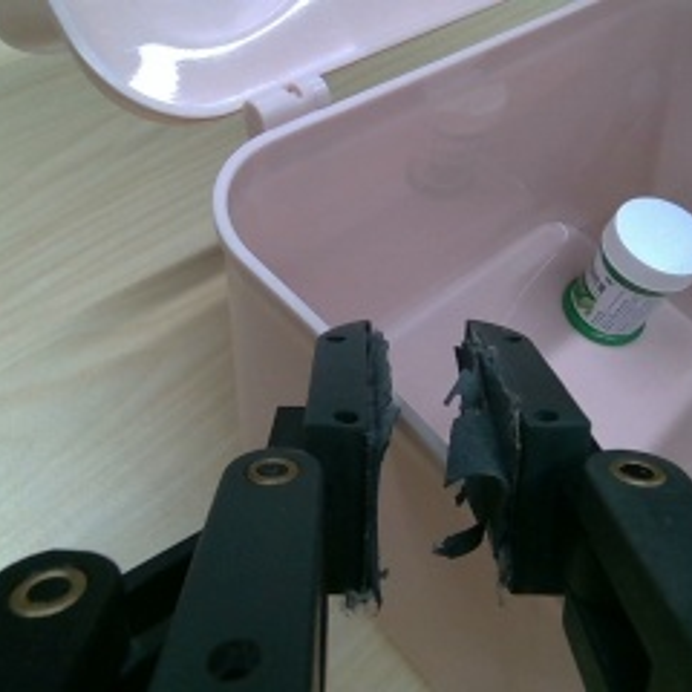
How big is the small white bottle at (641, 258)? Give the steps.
Physical size ≈ 6.5 cm
Opposite edges: (574, 326), (688, 212)
Apparent size = √((688 - 574)² + (326 - 212)²) = 161 px
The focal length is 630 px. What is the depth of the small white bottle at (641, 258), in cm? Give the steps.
Depth = focal length · physical size / apparent size = 630 · 6.5 / 161 = 25.4 cm
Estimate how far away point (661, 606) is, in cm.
5.4
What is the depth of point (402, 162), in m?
0.185
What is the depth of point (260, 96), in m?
0.141
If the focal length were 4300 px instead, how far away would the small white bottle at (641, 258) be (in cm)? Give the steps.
Depth = focal length · physical size / apparent size = 4300 · 6.5 / 161 = 173.6 cm
